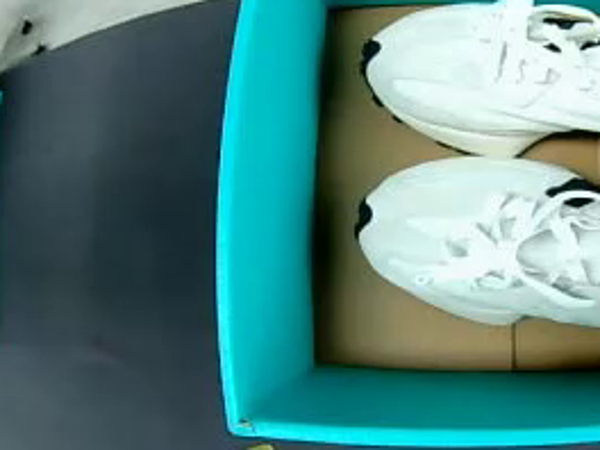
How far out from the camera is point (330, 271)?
34.7 centimetres

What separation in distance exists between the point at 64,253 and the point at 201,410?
20.8 centimetres

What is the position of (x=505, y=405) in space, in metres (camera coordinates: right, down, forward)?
(0.102, 0.093, 0.214)

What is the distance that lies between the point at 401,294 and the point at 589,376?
144mm

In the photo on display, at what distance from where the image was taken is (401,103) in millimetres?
298

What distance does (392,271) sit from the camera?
27.7 cm

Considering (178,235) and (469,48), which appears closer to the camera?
(469,48)

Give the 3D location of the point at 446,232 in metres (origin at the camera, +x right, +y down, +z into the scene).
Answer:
(0.078, 0.004, 0.247)

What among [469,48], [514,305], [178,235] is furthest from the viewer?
[178,235]

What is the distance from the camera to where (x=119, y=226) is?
419 mm

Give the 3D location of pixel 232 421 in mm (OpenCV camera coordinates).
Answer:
(-36, 90, 214)

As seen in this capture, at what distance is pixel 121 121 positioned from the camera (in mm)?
432

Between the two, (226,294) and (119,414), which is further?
(119,414)

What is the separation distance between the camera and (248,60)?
241mm

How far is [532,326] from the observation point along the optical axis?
0.969 ft

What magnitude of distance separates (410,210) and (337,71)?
151mm

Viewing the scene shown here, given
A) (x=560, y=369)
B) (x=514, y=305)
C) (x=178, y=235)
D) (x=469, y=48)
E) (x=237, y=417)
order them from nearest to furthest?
1. (x=237, y=417)
2. (x=514, y=305)
3. (x=469, y=48)
4. (x=560, y=369)
5. (x=178, y=235)

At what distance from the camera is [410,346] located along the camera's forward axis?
323 millimetres

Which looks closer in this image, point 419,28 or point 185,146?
point 419,28

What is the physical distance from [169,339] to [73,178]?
0.633ft

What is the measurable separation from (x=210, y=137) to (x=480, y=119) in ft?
0.730

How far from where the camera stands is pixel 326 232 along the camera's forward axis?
0.351 m

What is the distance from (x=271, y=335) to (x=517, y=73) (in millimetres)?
203
